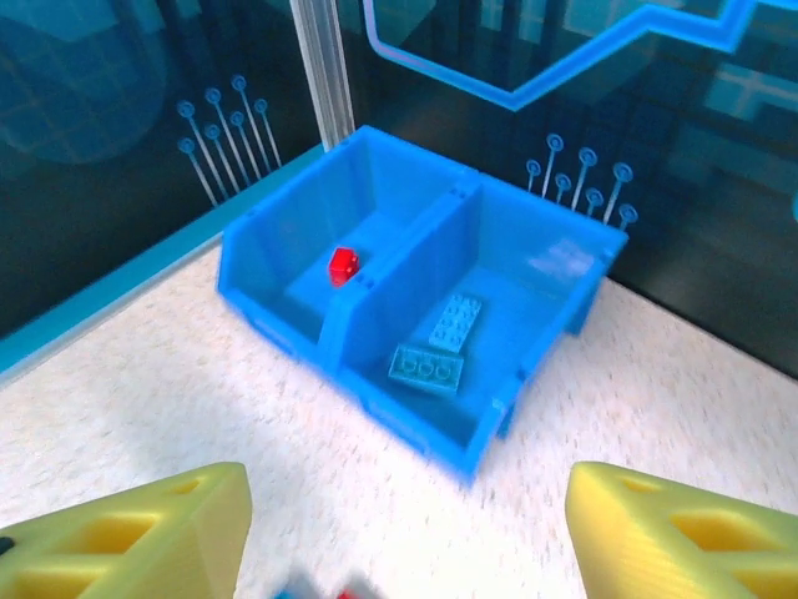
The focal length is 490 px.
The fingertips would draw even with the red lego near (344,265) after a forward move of 0.421 metres.
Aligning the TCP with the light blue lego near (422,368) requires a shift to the right.
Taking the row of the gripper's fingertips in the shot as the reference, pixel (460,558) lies below it.
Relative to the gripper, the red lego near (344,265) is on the left.
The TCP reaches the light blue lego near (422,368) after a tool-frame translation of 0.017 metres to the right, 0.182 metres down and 0.313 metres forward.
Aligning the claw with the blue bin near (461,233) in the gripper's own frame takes 0.058 metres to the right and 0.080 metres down.
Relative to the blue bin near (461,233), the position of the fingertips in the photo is lower.
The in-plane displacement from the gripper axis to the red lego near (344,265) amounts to 0.063 metres to the left and 0.122 metres down.
